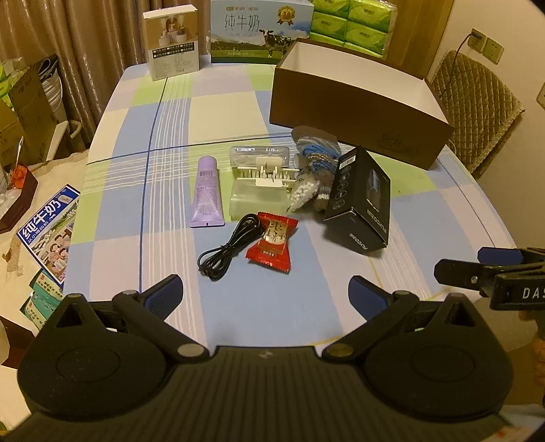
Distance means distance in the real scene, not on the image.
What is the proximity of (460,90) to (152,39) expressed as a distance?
107.3cm

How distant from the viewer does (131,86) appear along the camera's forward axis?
529 mm

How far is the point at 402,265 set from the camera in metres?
0.31

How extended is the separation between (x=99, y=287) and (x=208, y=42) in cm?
68.5

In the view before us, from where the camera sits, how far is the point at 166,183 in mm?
361

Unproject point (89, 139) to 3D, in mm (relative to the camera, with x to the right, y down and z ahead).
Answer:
(-1212, -528, 1377)

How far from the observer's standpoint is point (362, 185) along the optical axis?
0.934 ft

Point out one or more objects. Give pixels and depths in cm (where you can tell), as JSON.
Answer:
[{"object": "red candy packet", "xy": [272, 241], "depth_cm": 28.3}, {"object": "coiled black cable", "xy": [231, 251]}, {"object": "striped sock", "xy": [318, 159], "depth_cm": 32.4}, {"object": "purple tube", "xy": [206, 191], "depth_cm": 33.2}, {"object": "milk carton", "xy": [260, 32], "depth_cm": 55.0}, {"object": "quilted chair", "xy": [477, 101]}]

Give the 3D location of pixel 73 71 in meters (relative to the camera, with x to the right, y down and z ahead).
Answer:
(-1.138, -0.857, 0.984)

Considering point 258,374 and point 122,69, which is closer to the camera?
point 258,374

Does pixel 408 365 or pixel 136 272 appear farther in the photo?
pixel 136 272

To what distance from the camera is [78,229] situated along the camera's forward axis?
0.977ft

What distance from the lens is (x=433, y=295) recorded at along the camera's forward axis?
27.8 centimetres

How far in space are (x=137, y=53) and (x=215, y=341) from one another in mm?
1583

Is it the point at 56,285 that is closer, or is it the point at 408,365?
the point at 408,365

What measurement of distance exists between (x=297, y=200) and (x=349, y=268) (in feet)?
0.36

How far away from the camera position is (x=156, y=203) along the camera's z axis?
0.34 meters

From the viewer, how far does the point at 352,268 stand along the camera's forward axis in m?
0.30
